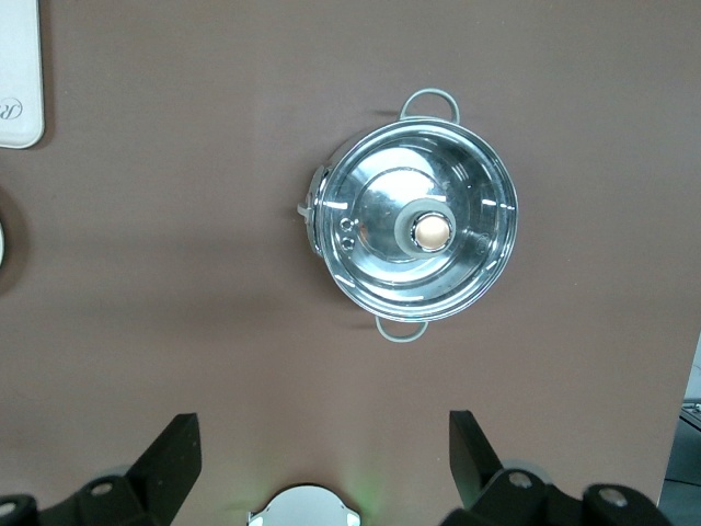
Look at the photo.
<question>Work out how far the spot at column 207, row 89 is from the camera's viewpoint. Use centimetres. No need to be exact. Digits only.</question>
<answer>56</answer>
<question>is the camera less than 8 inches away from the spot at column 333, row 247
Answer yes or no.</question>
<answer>No.</answer>
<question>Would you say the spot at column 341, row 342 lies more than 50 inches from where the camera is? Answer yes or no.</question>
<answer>No.</answer>
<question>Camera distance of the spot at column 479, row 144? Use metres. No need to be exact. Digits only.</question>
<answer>0.49</answer>
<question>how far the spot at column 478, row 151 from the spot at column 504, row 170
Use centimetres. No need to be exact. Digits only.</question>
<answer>4</answer>
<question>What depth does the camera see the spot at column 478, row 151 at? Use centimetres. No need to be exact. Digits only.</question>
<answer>50</answer>
